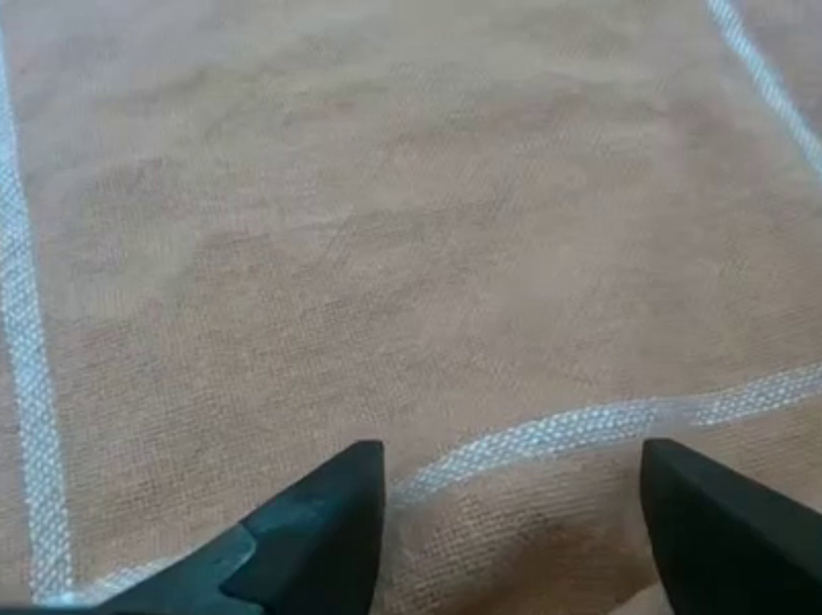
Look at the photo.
- Approach-axis distance from fingertips to the towel near x=414, y=244, please. Use centimeters.
- 3.6 cm.
- How far sideways must you move the gripper to be aligned with the towel near x=414, y=244? Use centimeters.
- 1.9 cm left.
- How far is the towel near x=414, y=244 displaced vertically from the end effector's aim, in the end effector frame? Use centimeters.
- 3.3 cm up.
